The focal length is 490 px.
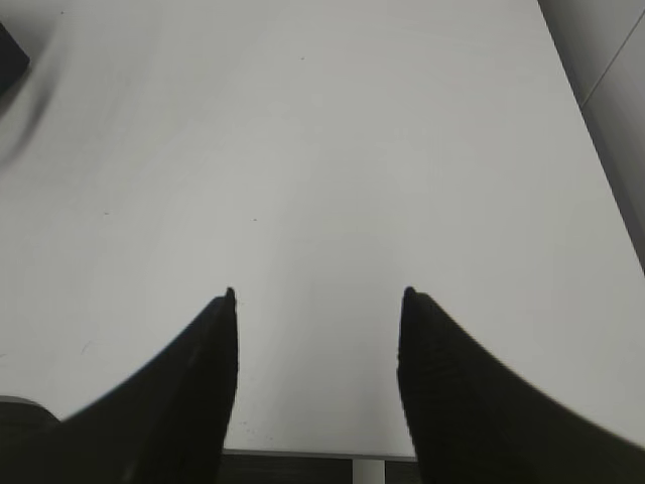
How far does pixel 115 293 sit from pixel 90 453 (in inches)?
12.49

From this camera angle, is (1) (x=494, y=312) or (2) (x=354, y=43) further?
(2) (x=354, y=43)

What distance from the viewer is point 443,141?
1.538 feet

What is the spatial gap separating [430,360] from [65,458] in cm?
6.2

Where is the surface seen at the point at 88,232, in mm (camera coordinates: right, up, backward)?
(-181, -7, -380)

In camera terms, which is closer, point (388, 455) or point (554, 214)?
point (388, 455)

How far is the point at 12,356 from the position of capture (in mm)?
324

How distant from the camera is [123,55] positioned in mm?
496

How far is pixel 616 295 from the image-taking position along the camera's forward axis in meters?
0.389

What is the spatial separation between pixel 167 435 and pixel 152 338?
290 millimetres

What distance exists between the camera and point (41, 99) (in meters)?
0.453

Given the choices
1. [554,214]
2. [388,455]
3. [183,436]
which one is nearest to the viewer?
[183,436]

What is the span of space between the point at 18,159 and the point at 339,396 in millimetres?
323

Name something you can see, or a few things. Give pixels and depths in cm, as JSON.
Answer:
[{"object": "bag", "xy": [11, 55], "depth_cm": 45.1}]

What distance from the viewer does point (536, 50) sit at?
0.562 meters

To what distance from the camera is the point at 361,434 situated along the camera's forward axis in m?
0.315

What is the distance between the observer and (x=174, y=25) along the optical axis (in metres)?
0.531

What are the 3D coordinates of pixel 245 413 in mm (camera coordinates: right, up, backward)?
(-51, -121, -316)
